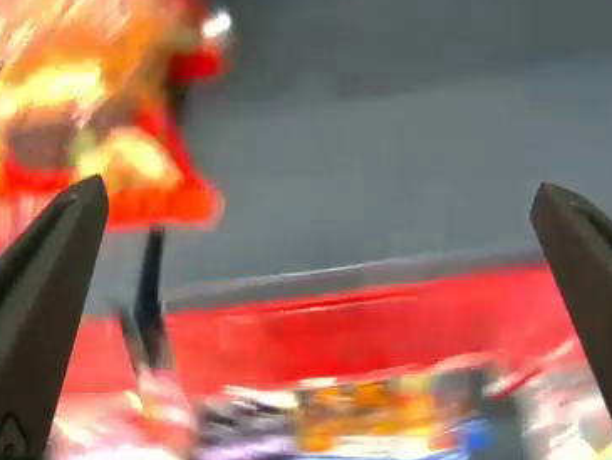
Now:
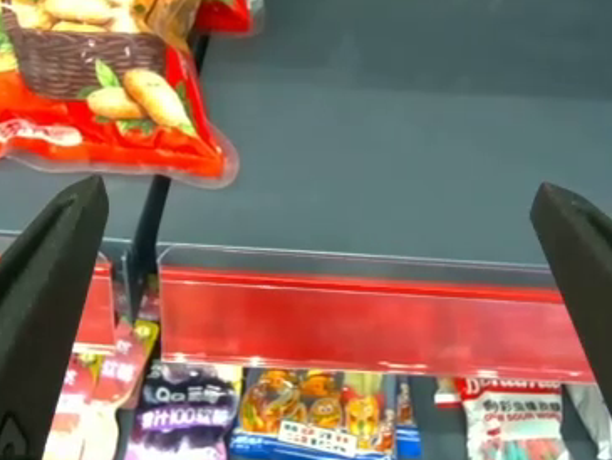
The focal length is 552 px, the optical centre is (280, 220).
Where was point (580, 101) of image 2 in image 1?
[551, 69]
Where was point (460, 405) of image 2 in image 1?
[516, 388]
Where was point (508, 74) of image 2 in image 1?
[476, 58]
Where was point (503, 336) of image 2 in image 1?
[511, 315]
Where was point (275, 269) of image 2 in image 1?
[276, 292]
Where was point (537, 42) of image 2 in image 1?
[501, 21]
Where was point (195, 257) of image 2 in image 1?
[199, 295]
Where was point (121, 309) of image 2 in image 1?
[139, 359]
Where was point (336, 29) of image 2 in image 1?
[304, 50]
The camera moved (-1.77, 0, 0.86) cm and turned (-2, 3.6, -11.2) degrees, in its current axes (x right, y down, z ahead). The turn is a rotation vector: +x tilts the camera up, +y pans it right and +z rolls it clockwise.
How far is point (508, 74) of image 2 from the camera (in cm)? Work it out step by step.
Same point in image 1: (476, 58)
Lens distortion: small
Corrected for the turn = (476, 58) rotated by (2, -3.6, 11.2) degrees = (469, 78)
Disparity in x = 469 - 508 = -39 px
Pixels from centre = 469 - 280 = 189 px
Depth = (focal length × move right - pixels from centre × move ahead) / disparity = (552 × (-1.77) - 189 × 0.86) / (-39) = (-977.04 - 162.54) / (-39) = -1139.58 / (-39) = 29.2 cm
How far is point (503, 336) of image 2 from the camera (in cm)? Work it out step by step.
Same point in image 1: (511, 315)
Lens distortion: small
Corrected for the turn = (511, 315) rotated by (2, -3.6, 11.2) degrees = (450, 332)
Disparity in x = 450 - 503 = -53 px
Pixels from centre = 450 - 280 = 170 px
Depth = (focal length × move right - pixels from centre × move ahead) / disparity = (552 × (-1.77) - 170 × 0.86) / (-53) = (-977.04 - 146.2) / (-53) = -1123.24 / (-53) = 21.2 cm
